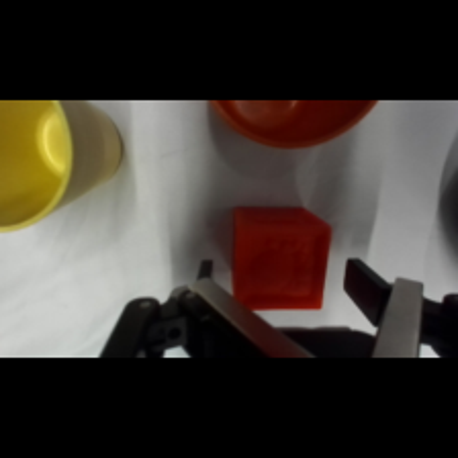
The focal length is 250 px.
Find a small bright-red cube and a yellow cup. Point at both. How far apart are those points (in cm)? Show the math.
Small bright-red cube: at (281, 256), depth ~ 15.1 cm
Yellow cup: at (54, 154), depth ~ 17.4 cm
Difference across the image ~ 17.0 cm
Depth difference = 17.4 - 15.1 = 2.3 cm
Total distance = sqrt(difference across the image**2 + depth difference**2) = sqrt(17.0**2 + 2.3**2) = 17.2 cm
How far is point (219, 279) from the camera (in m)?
0.204
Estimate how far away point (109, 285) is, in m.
0.204
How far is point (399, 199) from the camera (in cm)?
19.0
